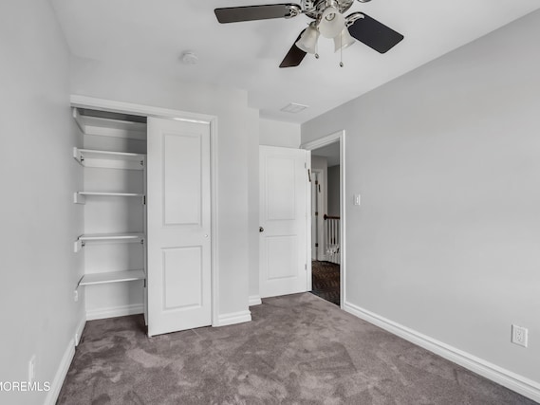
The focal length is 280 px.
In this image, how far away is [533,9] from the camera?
1.88 meters

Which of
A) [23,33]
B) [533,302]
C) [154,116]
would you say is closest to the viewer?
[23,33]

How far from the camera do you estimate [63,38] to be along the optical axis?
203cm

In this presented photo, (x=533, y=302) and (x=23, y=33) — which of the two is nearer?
(x=23, y=33)

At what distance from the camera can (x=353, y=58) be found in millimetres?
2430

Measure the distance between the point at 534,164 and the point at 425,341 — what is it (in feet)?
5.32

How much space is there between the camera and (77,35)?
206 centimetres

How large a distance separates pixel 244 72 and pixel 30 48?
169 cm

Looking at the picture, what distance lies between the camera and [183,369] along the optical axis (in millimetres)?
2072

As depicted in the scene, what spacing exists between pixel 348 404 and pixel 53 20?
3.12 meters

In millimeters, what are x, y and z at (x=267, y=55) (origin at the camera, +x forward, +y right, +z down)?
(2372, -29, -1257)

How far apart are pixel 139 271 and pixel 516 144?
3597 millimetres

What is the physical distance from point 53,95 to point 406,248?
310 centimetres

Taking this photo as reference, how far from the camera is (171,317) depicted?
2673 millimetres

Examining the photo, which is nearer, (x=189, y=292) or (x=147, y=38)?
(x=147, y=38)

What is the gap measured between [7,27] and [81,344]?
96.2 inches

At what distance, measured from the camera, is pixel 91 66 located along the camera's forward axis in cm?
239

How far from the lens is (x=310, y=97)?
128 inches

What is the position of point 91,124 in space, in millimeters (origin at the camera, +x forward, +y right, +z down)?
(2985, -1975, -859)

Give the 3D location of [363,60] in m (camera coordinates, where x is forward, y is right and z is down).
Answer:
(2.46, 0.81, -1.24)

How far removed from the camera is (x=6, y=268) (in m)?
1.07

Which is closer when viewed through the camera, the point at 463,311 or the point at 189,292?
the point at 463,311

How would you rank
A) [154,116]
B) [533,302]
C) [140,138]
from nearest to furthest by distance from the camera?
[533,302]
[154,116]
[140,138]
